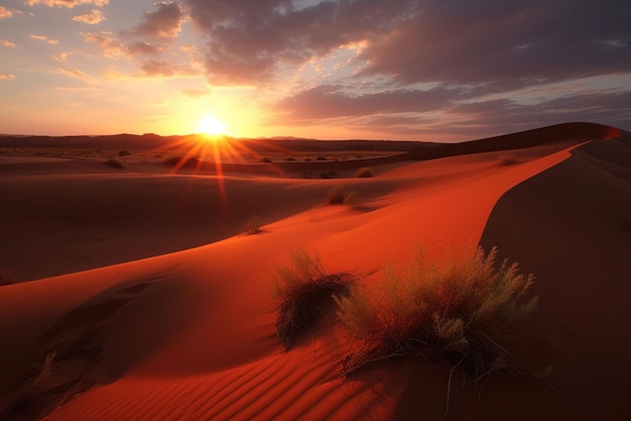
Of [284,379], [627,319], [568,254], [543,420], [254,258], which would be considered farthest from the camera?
[254,258]

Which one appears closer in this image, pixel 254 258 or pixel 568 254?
pixel 568 254

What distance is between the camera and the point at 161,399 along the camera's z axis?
10.0 ft

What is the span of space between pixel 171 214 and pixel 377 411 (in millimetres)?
13391

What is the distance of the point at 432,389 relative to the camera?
2318 mm

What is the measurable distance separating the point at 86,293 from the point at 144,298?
0.85 metres

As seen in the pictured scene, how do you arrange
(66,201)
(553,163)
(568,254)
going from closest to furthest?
(568,254), (553,163), (66,201)

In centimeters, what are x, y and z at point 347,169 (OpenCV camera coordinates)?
(300, -391, 3297)

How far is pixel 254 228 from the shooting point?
10.1 m

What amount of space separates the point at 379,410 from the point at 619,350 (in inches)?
95.1

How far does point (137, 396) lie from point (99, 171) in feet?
73.6

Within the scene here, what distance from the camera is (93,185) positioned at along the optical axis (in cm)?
1505

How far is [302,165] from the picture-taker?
3381 centimetres

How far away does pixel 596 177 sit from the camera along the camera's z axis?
927cm

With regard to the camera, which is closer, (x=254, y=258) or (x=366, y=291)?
(x=366, y=291)

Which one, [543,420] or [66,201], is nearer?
[543,420]

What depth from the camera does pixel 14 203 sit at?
12.2m

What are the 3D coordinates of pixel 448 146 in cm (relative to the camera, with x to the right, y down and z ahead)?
(1429, -685, 3756)

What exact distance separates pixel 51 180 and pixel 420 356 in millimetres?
17552

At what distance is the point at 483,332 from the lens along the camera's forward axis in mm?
2584

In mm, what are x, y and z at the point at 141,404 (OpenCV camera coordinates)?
(-1528, 1701, 3062)

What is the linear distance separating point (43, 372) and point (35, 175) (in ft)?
59.6

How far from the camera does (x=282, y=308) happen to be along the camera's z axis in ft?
13.1
